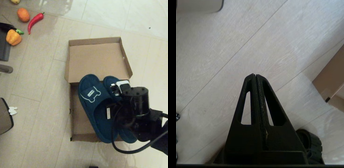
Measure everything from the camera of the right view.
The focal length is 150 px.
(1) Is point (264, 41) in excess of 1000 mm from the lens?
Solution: no
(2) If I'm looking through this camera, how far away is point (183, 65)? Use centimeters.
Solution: That's 54.1 cm.
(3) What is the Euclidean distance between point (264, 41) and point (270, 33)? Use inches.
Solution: roughly 1.2 in
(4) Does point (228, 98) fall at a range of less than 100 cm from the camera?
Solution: yes
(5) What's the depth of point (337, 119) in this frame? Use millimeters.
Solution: About 634 mm from the camera.
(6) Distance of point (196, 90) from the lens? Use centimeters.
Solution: It's roughly 58.4 cm from the lens.
